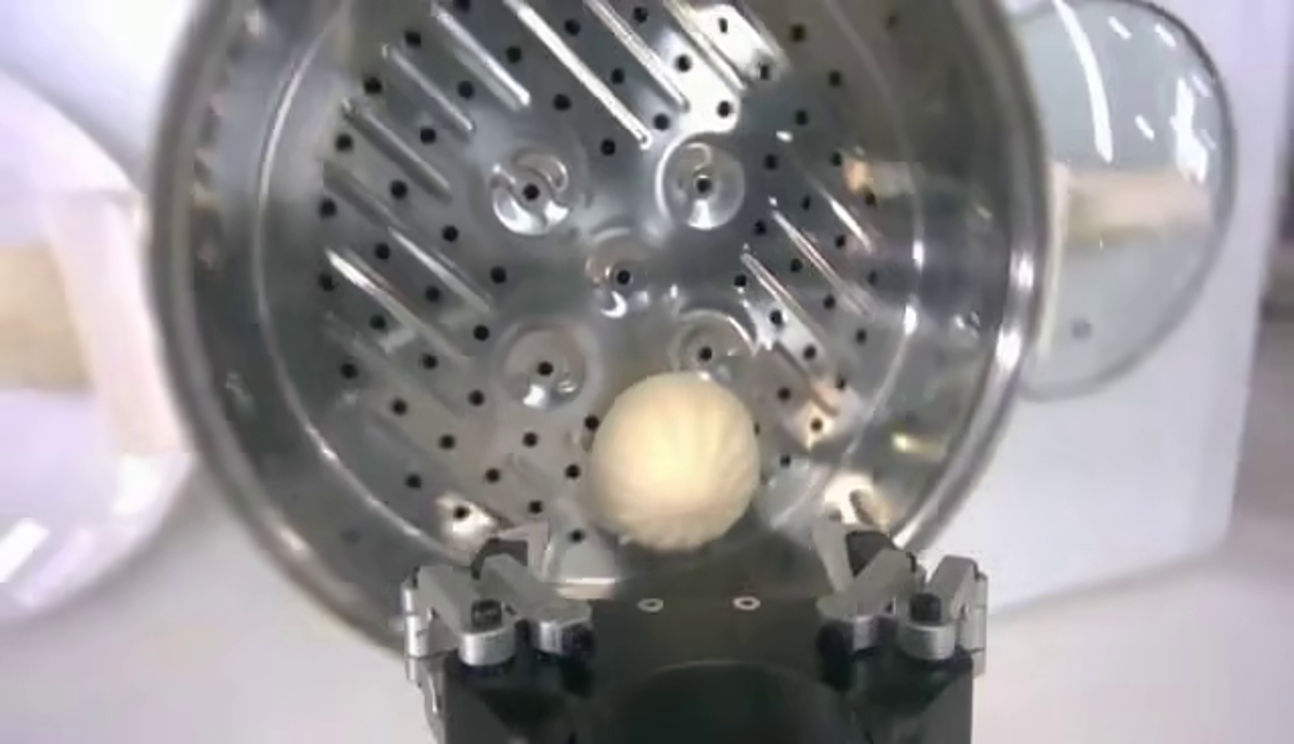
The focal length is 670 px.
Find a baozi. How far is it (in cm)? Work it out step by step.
Location: (672, 463)
Edges: (649, 549), (703, 375)
Apparent size = sqrt((703 - 649)^2 + (549 - 375)^2) = 182 px
Actual size ≈ 7.1 cm
Distance from the camera = focal length * actual size / apparent size = 670 * 7.1 / 182 = 26.1 cm
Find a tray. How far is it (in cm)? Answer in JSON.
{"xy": [609, 243], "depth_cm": 28.0}
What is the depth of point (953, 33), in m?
0.241
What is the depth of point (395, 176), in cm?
25.3
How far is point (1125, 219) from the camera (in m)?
0.438
